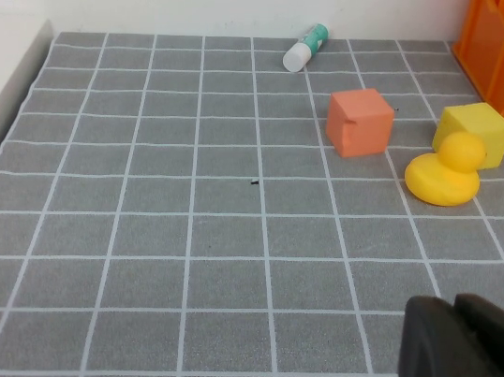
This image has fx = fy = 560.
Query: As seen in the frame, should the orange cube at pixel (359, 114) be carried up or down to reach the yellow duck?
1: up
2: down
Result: 2
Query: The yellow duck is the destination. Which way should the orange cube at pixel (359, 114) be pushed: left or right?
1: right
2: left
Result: 1
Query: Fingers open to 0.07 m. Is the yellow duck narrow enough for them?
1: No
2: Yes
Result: 2
